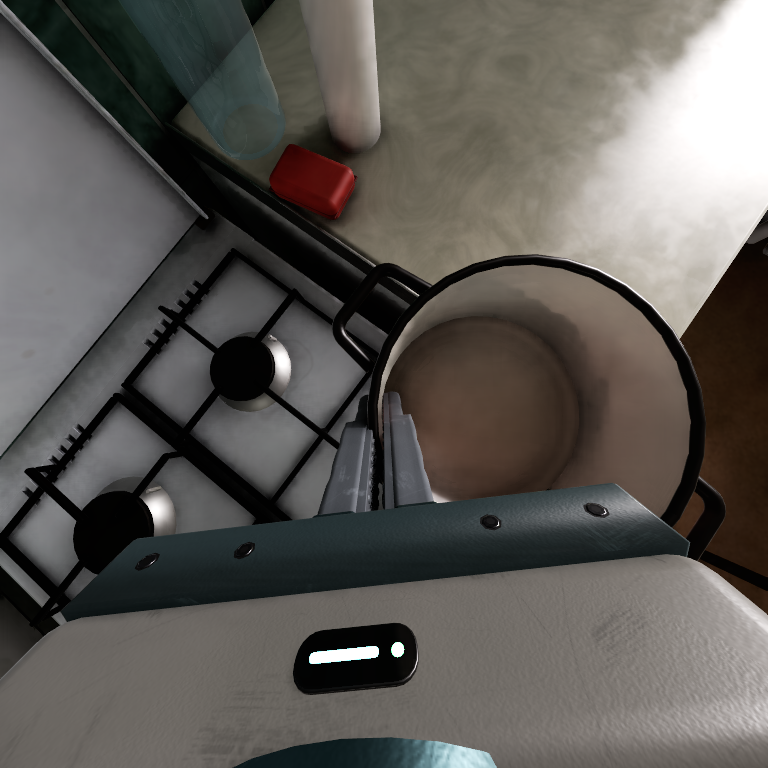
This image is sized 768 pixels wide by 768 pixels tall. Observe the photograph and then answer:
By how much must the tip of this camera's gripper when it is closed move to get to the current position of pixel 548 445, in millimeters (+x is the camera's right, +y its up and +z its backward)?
(141, -34, -35)

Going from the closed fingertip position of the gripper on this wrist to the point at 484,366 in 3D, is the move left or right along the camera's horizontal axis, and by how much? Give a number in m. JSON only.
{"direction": "right", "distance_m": 0.089}

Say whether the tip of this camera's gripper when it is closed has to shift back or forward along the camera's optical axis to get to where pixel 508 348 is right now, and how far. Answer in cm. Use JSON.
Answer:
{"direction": "forward", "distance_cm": 4.3}

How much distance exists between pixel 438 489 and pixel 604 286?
181mm

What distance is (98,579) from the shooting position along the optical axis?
66 mm

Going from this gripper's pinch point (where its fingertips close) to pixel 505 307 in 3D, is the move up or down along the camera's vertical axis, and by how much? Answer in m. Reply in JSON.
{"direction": "up", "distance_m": 0.077}

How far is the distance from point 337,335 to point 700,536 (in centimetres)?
22.8

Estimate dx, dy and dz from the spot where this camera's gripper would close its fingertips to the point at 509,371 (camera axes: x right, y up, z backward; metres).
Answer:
(0.111, 0.029, -0.041)

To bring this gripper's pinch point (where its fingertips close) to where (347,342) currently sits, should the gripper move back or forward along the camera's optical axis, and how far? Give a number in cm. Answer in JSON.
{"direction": "back", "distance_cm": 3.9}

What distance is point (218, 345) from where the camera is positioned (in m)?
0.358

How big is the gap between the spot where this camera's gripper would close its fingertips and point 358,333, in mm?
166

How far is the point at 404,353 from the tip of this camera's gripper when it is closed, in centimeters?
6.2

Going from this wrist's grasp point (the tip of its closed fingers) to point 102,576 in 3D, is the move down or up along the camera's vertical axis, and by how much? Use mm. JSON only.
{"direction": "down", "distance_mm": 27}

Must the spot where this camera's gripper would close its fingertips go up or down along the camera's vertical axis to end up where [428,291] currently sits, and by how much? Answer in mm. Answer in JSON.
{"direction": "up", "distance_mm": 68}

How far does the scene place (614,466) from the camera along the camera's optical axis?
189mm

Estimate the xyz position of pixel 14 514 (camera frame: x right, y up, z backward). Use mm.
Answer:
(-449, -159, -347)

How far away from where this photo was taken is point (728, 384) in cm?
110.6

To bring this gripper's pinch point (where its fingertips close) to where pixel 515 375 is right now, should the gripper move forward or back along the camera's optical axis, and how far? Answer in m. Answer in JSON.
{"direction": "forward", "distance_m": 0.040}

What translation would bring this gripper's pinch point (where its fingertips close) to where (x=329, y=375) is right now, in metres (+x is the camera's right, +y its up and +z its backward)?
(-0.064, 0.028, -0.139)

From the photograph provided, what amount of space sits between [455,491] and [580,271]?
0.591 ft
